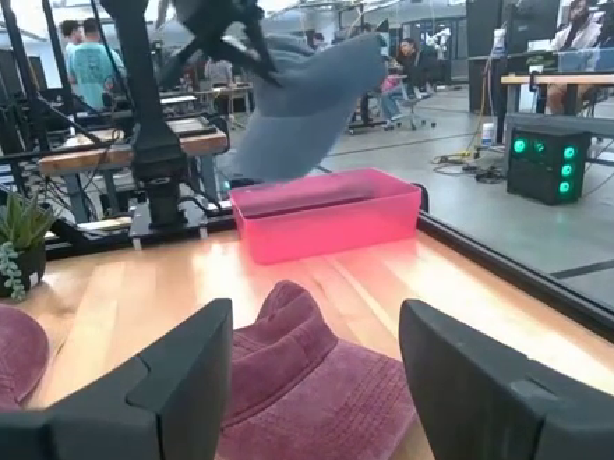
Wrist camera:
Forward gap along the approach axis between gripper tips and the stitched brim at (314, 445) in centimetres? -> 12.7 cm
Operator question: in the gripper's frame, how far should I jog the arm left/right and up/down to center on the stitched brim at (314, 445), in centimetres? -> right: 1.4 cm, down: 15.7 cm
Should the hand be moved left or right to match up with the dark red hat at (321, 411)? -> right
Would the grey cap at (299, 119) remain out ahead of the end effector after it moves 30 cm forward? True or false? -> true
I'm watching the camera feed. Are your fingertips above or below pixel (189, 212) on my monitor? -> below
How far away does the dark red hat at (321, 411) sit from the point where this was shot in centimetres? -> 29.4 cm
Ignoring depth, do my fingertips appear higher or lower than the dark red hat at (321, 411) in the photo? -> higher
